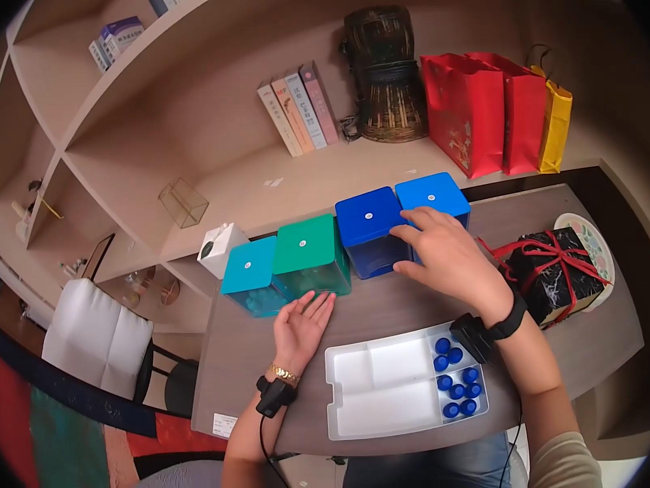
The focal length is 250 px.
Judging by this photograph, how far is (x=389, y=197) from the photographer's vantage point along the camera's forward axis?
0.467m

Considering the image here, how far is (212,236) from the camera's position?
0.608m

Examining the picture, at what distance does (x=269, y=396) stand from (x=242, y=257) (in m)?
0.282

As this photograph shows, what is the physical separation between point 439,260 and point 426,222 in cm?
6.4

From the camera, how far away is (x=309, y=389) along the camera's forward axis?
37.2cm

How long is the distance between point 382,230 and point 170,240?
748 millimetres

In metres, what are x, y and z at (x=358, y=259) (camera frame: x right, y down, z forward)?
(0.072, 0.032, 0.533)

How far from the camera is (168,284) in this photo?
4.518 ft

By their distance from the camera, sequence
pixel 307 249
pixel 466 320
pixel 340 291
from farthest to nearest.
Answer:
pixel 340 291 > pixel 307 249 > pixel 466 320

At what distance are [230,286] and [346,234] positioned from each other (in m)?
0.245

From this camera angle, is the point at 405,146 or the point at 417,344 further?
the point at 405,146

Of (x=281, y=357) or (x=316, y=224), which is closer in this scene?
(x=281, y=357)

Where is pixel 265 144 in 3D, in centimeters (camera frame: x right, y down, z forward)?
(-21.0, -35.0, 81.8)

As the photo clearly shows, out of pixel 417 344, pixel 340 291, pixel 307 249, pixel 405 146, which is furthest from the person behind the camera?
pixel 405 146

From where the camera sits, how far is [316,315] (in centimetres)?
47.5

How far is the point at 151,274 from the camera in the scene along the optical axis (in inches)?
45.77

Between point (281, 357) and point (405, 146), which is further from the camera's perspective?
point (405, 146)

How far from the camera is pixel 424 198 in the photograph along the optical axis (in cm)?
43.4

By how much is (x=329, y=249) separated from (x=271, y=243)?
13.0 centimetres

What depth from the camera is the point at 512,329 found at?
21.1cm

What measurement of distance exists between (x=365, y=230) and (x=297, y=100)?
471 mm

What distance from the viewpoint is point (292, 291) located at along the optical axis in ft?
1.786

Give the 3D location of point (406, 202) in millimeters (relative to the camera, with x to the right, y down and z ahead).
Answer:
(151, -77, 443)
